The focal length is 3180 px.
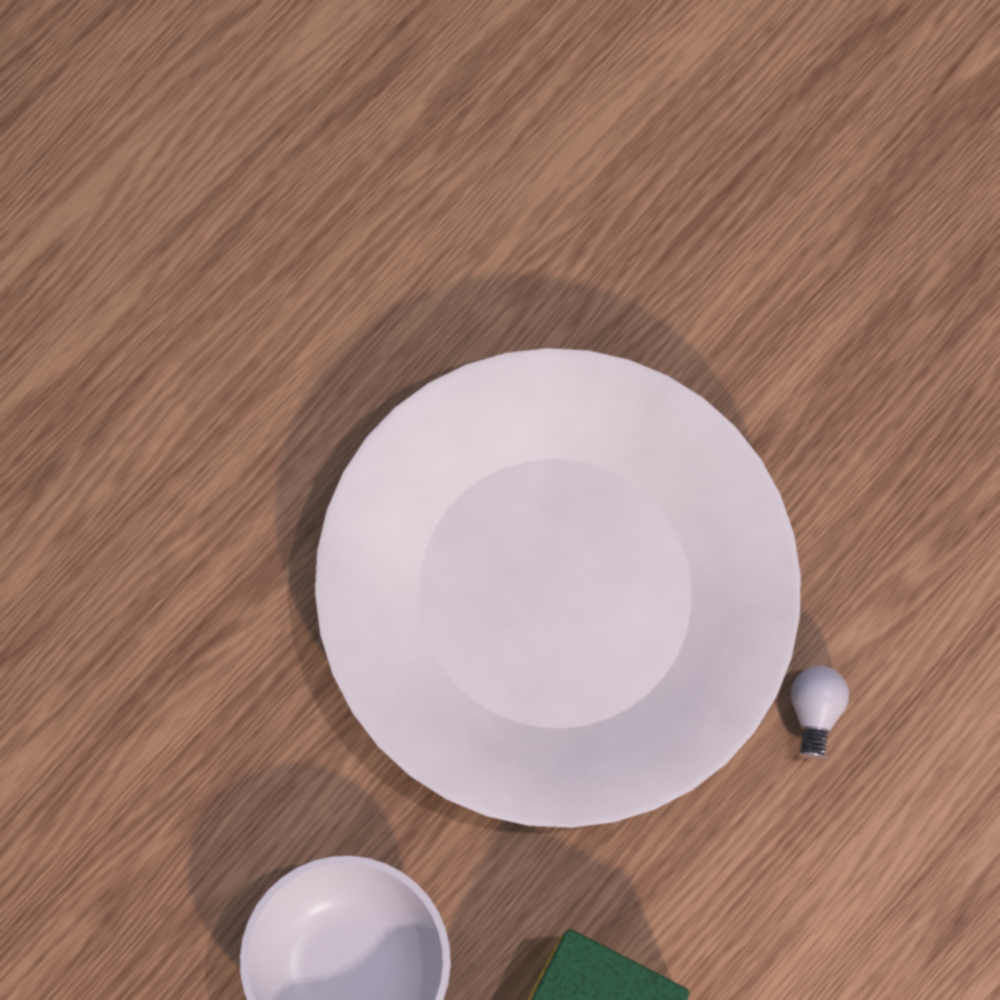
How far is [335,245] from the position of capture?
4.507 ft

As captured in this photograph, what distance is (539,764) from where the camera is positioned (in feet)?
4.334

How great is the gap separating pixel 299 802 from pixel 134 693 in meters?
0.083

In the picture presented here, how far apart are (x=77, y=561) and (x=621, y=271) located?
265mm

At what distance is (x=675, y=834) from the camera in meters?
1.329

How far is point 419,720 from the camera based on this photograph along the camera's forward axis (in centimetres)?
131.9

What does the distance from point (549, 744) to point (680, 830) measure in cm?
6.6

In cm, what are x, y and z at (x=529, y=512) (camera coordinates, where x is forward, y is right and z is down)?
(135.0, 1.3, 0.5)

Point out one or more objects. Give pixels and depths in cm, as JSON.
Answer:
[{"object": "plate", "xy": [558, 587], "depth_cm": 134.4}]

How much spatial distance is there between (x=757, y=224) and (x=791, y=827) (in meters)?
0.263

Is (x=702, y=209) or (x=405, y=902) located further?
(x=702, y=209)

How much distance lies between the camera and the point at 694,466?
1350 millimetres

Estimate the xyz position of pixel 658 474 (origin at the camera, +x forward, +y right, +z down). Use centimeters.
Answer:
(135.3, 6.7, -1.1)

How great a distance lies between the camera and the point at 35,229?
1.367 metres

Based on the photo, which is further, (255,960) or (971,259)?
(971,259)

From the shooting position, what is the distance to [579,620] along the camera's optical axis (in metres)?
1.342

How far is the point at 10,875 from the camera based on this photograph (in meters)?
1.308
